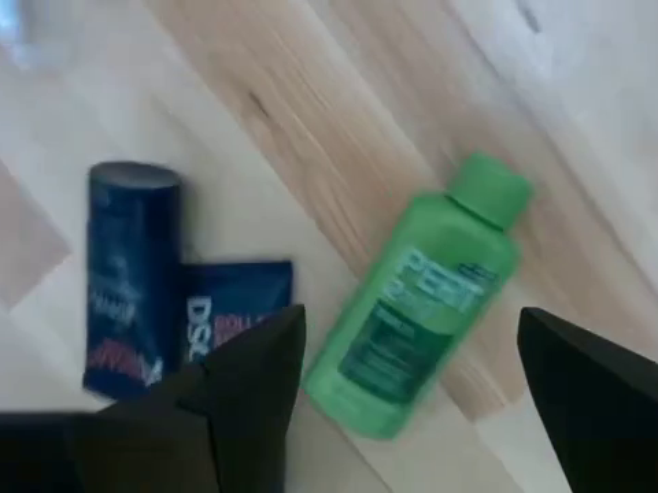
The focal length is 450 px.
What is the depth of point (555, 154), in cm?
14.2
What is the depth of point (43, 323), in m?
0.19
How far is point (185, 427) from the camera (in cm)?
5.4
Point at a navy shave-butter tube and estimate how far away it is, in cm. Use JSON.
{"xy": [133, 225], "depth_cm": 14.6}
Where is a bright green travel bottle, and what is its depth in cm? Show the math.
Pixel: (447, 262)
Endpoints: (334, 418), (509, 170)
Apparent span = sqrt((509 - 334)^2 + (418 - 170)^2) = 304 px
True span: about 9.7 cm
Depth = focal length * true span / apparent span = 450 * 9.7 / 304 = 14.4 cm
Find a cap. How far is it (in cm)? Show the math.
Pixel: (490, 191)
Endpoints: (460, 169), (522, 210)
Apparent span = sqrt((522 - 460)^2 + (210 - 169)^2) = 74 px
True span: about 2.2 cm
Depth = focal length * true span / apparent span = 450 * 2.2 / 74 = 13.4 cm
